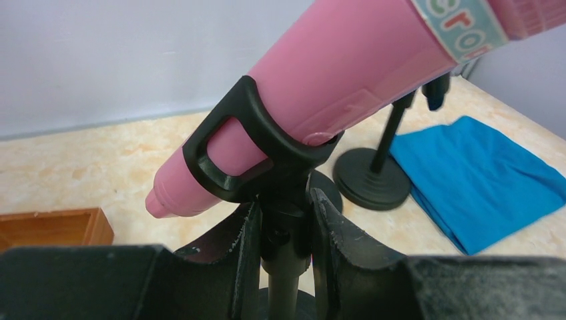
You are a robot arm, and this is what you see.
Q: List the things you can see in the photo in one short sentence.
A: A pink cylindrical object in a black holder, black stands with round bases, a blue cloth, part of a wooden box and black gripper fingers on a light wooden table.
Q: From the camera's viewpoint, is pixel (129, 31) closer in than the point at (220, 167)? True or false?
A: false
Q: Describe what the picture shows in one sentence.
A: Black gripper fingers are at a black holder carrying a tilted pink cylindrical object, above a light wooden table with a blue cloth, black round-based stands and the edge of a wooden box.
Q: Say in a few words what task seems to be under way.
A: Handling a pink object in a black holder
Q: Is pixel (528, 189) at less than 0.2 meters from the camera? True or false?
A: false
